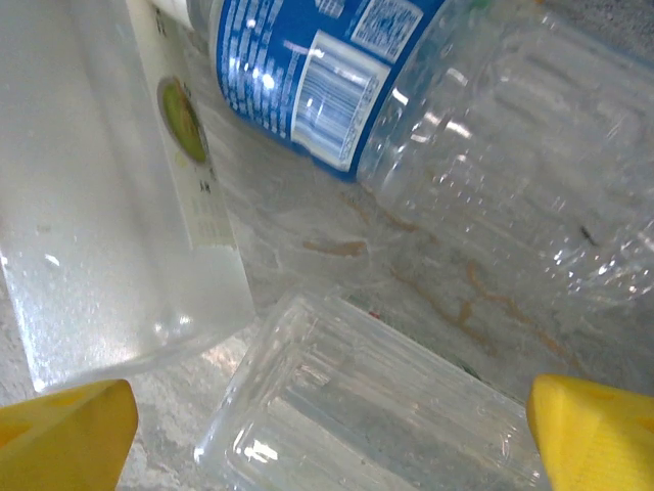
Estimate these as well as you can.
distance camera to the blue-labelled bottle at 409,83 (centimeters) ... 8.7
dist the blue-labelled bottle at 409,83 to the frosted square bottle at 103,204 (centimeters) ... 8.4
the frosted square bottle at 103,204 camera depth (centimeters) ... 10.6
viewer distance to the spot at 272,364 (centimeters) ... 15.4
